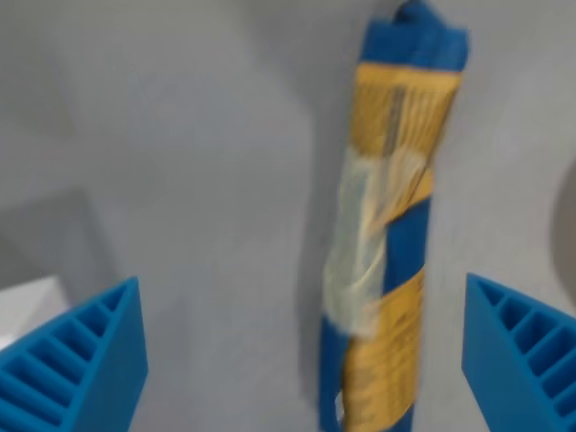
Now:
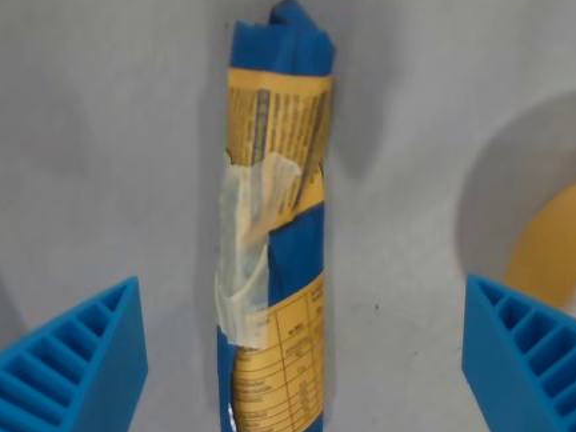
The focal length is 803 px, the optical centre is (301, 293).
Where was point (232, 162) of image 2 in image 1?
[360, 155]
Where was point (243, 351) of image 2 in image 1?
[356, 340]
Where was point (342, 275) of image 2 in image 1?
[439, 268]
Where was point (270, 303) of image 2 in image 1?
[383, 293]
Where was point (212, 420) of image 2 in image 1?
[307, 410]
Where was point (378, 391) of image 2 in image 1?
[464, 382]
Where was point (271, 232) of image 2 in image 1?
[387, 224]
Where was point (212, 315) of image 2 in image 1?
[316, 306]
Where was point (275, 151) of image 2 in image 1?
[405, 145]
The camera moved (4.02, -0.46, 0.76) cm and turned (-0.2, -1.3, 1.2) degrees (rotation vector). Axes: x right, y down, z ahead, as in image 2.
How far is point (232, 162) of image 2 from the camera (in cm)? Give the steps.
In image 1: (360, 155)
Lens distortion: small
With the camera's turn undone = (360, 155) rotated by (0.2, 1.3, -1.2) degrees = (375, 150)
Shift in x = 375 - 232 = 143 px
Pixels from centre = 375 - 301 = 74 px
Depth = (focal length × move right - pixels from centre × move ahead) / shift = (803 × 4.02 - 74 × 0.76) / 143 = (3228.06 - 56.24) / 143 = 3171.82 / 143 = 22.2 cm
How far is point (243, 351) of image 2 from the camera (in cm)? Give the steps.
In image 1: (356, 340)
Lens distortion: small
With the camera's turn undone = (356, 340) rotated by (0.2, 1.3, -1.2) degrees = (375, 336)
Shift in x = 375 - 243 = 132 px
Pixels from centre = 375 - 301 = 74 px
Depth = (focal length × move right - pixels from centre × move ahead) / shift = (803 × 4.02 - 74 × 0.76) / 132 = (3228.06 - 56.24) / 132 = 3171.82 / 132 = 24.0 cm
